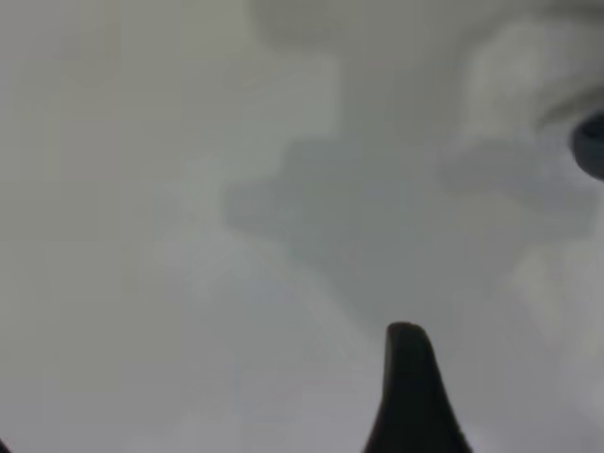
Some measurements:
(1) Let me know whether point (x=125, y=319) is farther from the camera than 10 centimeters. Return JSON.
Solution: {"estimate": true}
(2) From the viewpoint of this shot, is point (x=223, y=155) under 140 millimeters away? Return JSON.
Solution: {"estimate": false}
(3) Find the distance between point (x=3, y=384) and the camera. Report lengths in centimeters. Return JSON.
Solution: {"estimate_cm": 32.3}
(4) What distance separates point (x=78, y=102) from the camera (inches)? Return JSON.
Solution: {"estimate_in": 10.5}
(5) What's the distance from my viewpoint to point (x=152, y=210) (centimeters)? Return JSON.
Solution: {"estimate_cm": 27.7}
